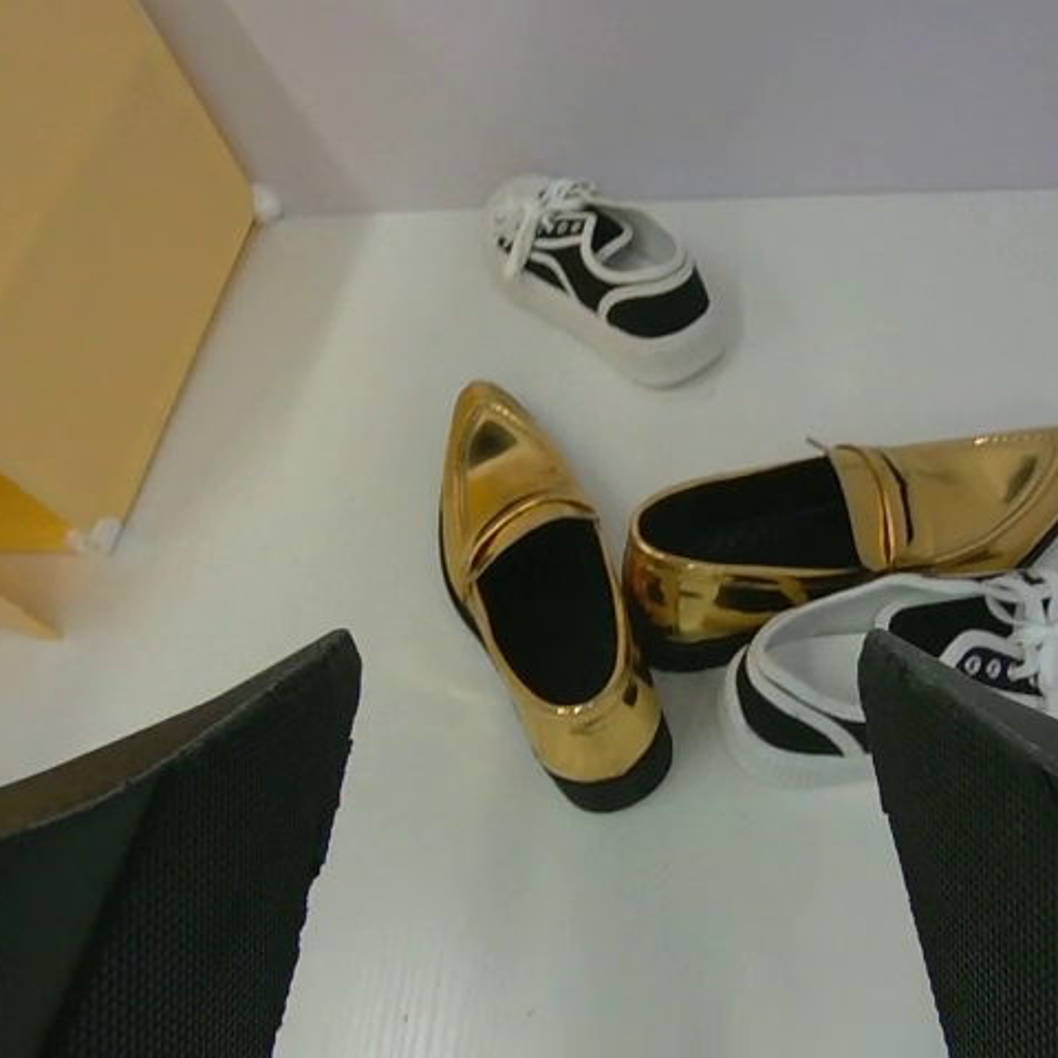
the white sneaker at <583, 258> aperture needed (centimeters): 9.6
the white sneaker at <583, 258> camera range (centimeters): 58.3
the white sneaker at <583, 258> to the gold loafer at <527, 578> dist (centimeters): 25.0
